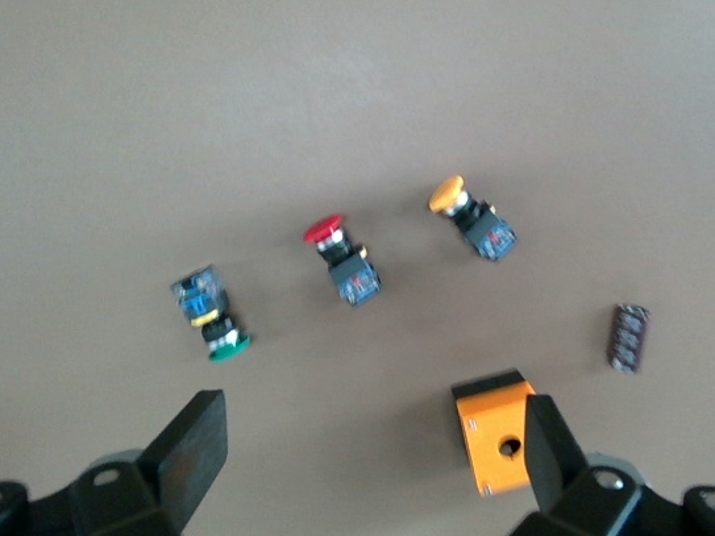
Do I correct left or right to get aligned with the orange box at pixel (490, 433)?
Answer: right
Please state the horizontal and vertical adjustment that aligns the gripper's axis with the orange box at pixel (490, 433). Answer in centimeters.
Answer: 8.2cm to the right; 16.3cm down
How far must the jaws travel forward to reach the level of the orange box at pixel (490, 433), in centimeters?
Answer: 27.3cm
